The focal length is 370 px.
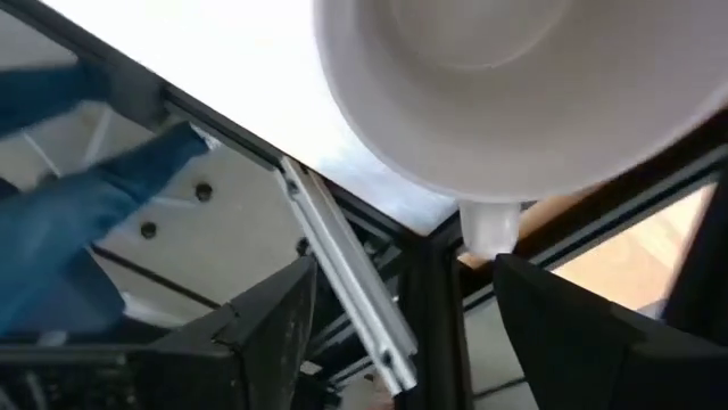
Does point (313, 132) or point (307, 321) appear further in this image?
point (313, 132)

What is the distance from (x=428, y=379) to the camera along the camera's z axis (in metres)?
0.199

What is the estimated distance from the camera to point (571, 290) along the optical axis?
3.05 inches

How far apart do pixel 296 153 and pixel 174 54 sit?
3.39 inches

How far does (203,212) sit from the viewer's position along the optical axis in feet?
4.750

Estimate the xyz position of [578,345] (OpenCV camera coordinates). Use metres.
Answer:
(0.040, 0.026, 0.068)

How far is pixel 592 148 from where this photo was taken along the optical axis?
11.4 cm

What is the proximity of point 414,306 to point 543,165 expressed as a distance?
0.138 m

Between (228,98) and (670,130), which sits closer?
(670,130)

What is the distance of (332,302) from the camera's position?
13.80 inches

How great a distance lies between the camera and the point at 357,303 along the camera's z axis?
0.213 metres

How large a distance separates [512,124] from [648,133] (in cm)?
4.2

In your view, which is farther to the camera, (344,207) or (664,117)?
(344,207)

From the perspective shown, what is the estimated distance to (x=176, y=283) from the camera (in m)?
1.818

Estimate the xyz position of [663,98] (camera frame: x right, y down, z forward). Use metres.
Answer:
(0.084, -0.031, 0.103)

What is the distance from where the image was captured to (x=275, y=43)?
0.622 ft

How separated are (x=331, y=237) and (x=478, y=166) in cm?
12.1
